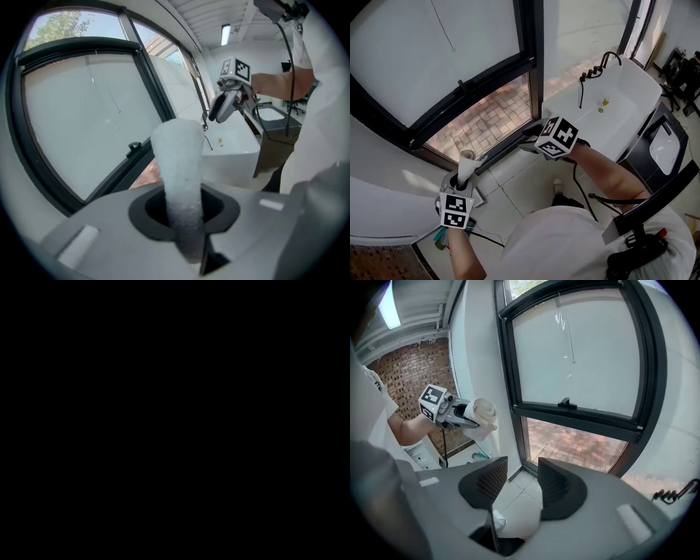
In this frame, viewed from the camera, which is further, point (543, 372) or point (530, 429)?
point (530, 429)

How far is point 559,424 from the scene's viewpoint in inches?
17.13

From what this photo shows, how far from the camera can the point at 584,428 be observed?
1.152 feet

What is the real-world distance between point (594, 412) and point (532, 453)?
1196 mm

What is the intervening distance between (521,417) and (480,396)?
0.387 meters

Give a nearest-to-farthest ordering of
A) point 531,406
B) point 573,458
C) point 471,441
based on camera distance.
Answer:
point 531,406 → point 573,458 → point 471,441

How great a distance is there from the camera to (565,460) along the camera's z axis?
1.090m

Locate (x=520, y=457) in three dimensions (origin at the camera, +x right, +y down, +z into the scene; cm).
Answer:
(-4.0, 45.0, 88.8)

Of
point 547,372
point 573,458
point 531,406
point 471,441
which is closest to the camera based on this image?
point 547,372

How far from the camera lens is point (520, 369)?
1.733 feet

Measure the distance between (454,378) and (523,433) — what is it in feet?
3.900

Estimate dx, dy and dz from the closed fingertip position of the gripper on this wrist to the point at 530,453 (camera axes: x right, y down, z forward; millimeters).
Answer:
(92, 417, 947)

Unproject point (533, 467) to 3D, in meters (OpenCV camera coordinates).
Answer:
(0.111, 0.578, 0.870)

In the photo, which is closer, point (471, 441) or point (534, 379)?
point (534, 379)

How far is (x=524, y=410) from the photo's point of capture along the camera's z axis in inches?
22.44

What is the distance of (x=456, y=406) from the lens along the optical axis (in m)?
0.227

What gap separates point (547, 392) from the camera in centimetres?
47.8

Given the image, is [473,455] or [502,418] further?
[473,455]

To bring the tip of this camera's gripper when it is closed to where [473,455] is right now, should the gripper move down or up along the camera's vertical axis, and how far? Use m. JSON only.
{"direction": "down", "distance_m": 0.548}

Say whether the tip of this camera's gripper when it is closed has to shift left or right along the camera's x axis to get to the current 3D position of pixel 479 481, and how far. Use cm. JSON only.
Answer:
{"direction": "left", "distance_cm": 2.9}

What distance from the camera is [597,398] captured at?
1.022ft

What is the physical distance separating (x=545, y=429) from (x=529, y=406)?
1.484m

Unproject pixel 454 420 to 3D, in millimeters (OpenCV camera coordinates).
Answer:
(-210, 9, 206)

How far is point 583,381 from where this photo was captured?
0.324 meters

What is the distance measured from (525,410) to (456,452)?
1.666 m

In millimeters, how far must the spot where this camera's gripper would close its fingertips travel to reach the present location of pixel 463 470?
69

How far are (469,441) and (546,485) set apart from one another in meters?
1.854
